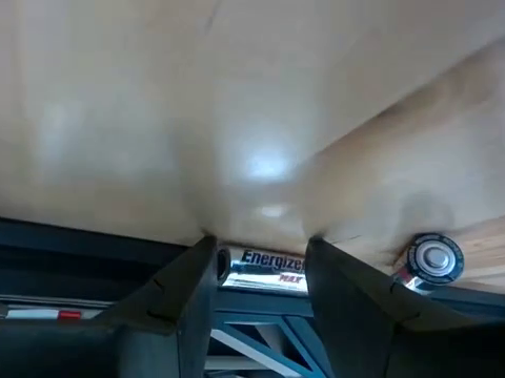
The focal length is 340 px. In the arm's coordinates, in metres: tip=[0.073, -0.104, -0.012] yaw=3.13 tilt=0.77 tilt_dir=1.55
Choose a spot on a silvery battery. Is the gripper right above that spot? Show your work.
Silvery battery: pixel (263, 271)
Spot straight below the gripper: (263, 235)
Error right in the picture: about 0.000 m
Error up in the picture: about -0.008 m
Picture right, in the arm's axes = (cos(yaw), sin(yaw)) = (cos(3.13), sin(3.13)) = (-1.000, 0.012)
Picture up, in the arm's axes = (-sin(yaw), cos(yaw)) = (-0.012, -1.000)
Move = error right * picture right + error up * picture up = 0.000 * (-1.000, 0.012) + (-0.008) * (-0.012, -1.000) = (0.000, 0.008) m
New position = tip + move = (0.073, -0.104) + (0.000, 0.008) = (0.073, -0.096) m
Distance to move = sqrt(0.000^2 + 0.008^2) = 0.008 m
Lined up (within 0.02 m)? 0.008 < 0.02, so yes
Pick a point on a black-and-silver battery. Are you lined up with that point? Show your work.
Black-and-silver battery: pixel (429, 264)
Spot straight below the gripper: (263, 235)
Error right in the picture: about 0.049 m
Error up in the picture: about 0.006 m, after correcting for the viewing angle (in raw pixels, the point is below the landing spot)
Picture right, in the arm's axes = (cos(yaw), sin(yaw)) = (cos(3.13), sin(3.13)) = (-1.000, 0.012)
Picture up, in the arm's axes = (-sin(yaw), cos(yaw)) = (-0.012, -1.000)
Move = error right * picture right + error up * picture up = 0.049 * (-1.000, 0.012) + 0.006 * (-0.012, -1.000) = (-0.049, -0.005) m
New position = tip + move = (0.073, -0.104) + (-0.049, -0.005) = (0.024, -0.109) m
Distance to move = sqrt((-0.049)^2 + (-0.005)^2) = 0.049 m
Lined up (within 0.02 m)? 0.049 >= 0.02, so no
